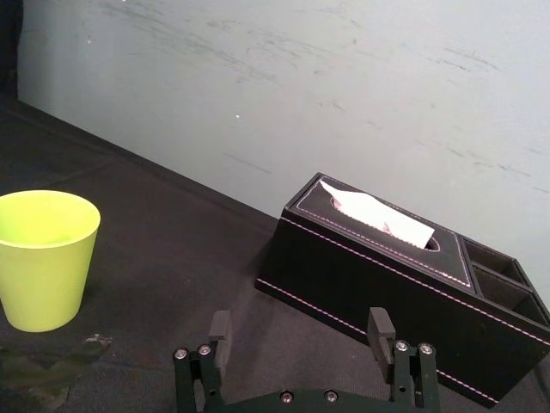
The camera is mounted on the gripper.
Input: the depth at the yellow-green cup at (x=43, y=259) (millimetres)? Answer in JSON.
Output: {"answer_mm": 193}
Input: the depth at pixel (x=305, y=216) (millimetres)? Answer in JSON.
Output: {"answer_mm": 293}
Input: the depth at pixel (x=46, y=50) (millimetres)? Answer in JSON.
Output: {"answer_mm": 822}
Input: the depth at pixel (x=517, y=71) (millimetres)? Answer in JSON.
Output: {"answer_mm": 529}
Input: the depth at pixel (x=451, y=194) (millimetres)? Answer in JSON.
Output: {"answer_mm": 626}
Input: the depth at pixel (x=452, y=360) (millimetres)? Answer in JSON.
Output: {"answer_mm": 290}
